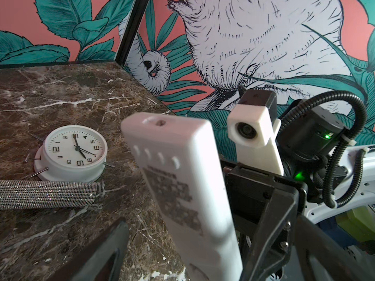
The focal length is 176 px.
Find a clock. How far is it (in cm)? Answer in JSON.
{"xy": [72, 150], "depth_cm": 33.9}
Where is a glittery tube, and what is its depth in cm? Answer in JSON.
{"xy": [28, 193], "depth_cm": 26.3}
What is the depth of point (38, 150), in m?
0.329
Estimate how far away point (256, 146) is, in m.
0.160
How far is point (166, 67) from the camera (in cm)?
74.4
